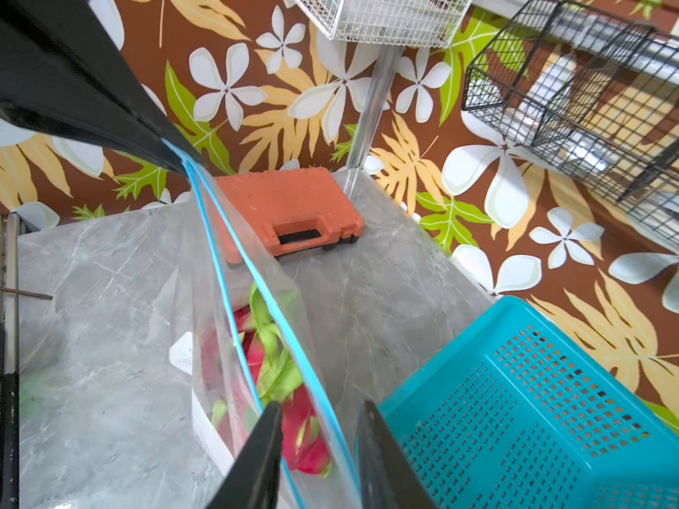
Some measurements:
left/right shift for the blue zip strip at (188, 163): left: 0.058 meters
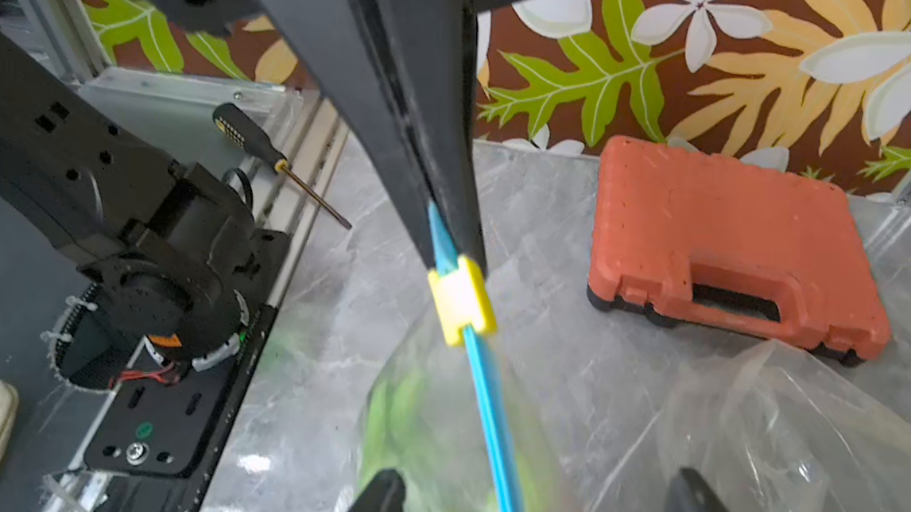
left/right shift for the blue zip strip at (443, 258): left: 0.019 meters
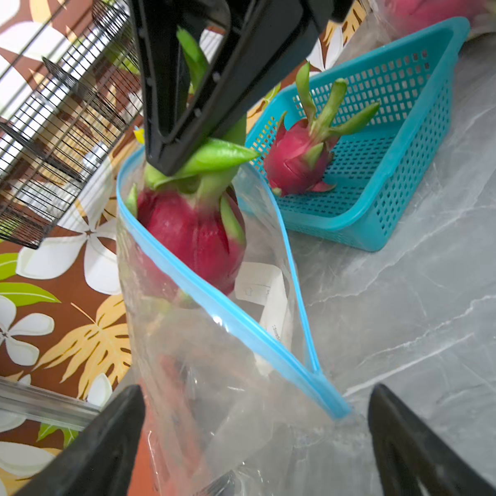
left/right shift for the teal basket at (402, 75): right: 0.200 meters
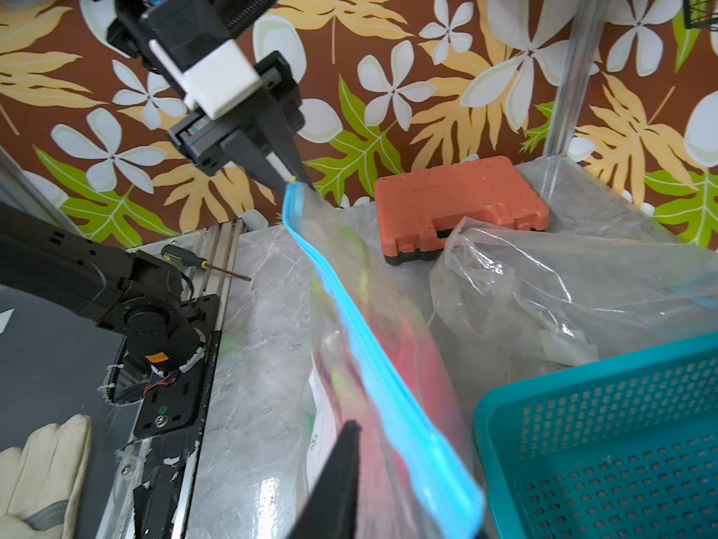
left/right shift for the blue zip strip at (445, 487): right: 0.014 meters
